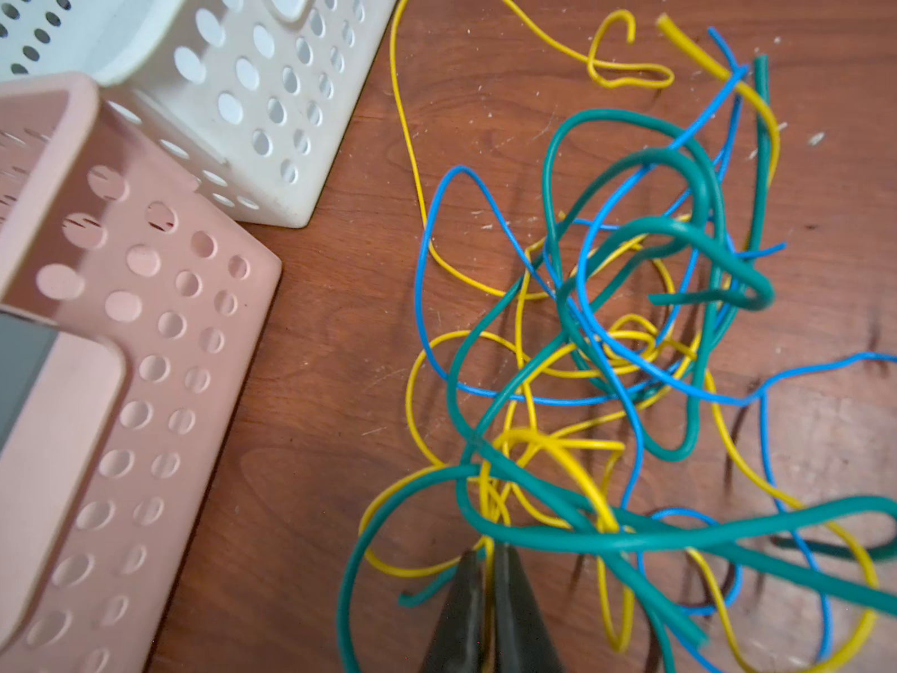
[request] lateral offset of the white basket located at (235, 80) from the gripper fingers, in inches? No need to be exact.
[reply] 3 in to the left
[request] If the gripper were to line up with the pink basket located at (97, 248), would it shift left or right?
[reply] Left
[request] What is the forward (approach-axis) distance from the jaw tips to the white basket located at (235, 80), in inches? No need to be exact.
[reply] 4 in
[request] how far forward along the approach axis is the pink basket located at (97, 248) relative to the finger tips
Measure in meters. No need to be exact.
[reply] 0.04 m
